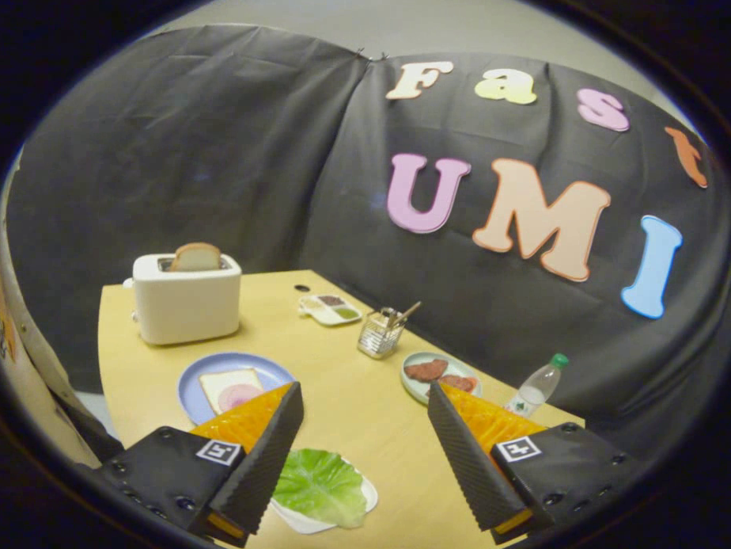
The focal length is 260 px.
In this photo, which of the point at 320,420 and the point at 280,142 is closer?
the point at 320,420

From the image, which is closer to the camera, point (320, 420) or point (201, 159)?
point (320, 420)

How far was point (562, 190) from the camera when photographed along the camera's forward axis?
0.505 metres

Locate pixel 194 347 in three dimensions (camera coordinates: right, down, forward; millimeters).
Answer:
(-349, 163, 424)

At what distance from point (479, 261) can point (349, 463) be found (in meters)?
0.639

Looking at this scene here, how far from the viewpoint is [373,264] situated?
928 millimetres

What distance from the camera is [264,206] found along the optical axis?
0.967 m

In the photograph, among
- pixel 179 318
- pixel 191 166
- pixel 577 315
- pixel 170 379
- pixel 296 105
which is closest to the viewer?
pixel 170 379

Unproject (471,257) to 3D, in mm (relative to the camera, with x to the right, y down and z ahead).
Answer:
(302, -57, 696)

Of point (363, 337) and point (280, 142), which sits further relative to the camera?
point (280, 142)

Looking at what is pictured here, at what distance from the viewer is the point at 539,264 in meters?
0.570

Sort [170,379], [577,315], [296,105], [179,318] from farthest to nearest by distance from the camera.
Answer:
[296,105] > [577,315] > [179,318] > [170,379]

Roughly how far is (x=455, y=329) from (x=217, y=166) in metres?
1.058

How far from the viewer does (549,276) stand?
55.5 centimetres

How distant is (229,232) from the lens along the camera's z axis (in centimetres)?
91.7

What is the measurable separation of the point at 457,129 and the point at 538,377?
31.57 inches

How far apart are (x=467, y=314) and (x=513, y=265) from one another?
0.211 metres

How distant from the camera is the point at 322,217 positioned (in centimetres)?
105.5

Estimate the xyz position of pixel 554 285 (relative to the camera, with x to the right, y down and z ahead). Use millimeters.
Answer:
(492, 26, 546)

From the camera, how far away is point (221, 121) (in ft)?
2.288

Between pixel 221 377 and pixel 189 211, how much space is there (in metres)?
0.751

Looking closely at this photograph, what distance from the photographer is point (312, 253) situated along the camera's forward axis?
111.1cm

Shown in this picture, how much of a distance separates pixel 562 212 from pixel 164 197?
4.094 feet
